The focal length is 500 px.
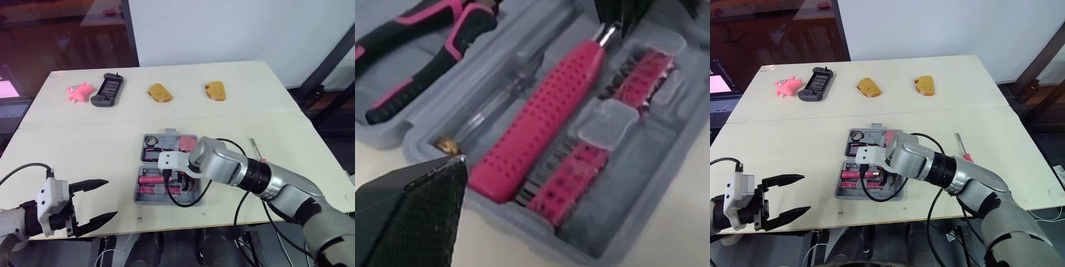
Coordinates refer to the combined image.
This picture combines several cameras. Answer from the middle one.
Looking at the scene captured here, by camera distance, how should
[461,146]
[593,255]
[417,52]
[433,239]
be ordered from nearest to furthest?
[433,239] → [593,255] → [461,146] → [417,52]

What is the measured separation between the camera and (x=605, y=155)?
0.244 meters

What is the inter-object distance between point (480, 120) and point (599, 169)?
6.7cm

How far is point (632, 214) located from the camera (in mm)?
226

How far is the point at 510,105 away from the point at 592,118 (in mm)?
45

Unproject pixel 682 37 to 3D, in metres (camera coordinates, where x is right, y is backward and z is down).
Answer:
(0.090, -0.292, -0.058)

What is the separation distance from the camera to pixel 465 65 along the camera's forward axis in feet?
0.921

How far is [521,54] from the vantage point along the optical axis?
0.286 metres

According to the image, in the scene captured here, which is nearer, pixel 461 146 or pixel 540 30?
pixel 461 146

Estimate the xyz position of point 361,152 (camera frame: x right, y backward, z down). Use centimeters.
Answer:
(-8.5, -26.3, 1.0)

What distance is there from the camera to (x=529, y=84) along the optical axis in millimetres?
278

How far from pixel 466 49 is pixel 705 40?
142 mm

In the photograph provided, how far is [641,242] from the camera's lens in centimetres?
23.1

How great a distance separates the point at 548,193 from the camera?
0.766 feet

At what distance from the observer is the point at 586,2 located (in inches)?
12.38

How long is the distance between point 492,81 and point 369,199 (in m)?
0.204
